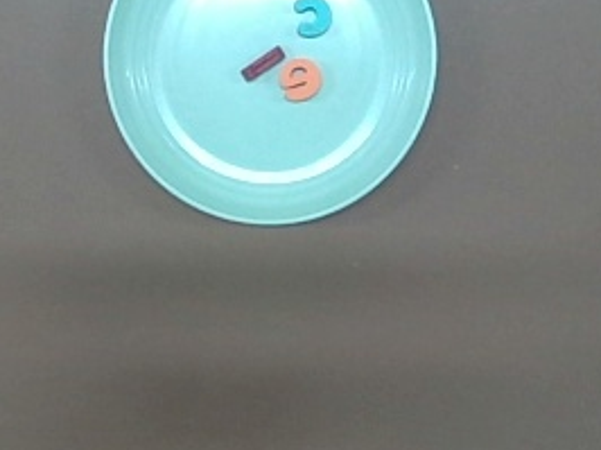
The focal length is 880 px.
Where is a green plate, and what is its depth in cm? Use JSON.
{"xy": [193, 134], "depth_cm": 54.5}
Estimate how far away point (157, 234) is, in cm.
56.5
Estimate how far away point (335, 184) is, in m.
0.539
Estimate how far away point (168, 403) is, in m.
0.584
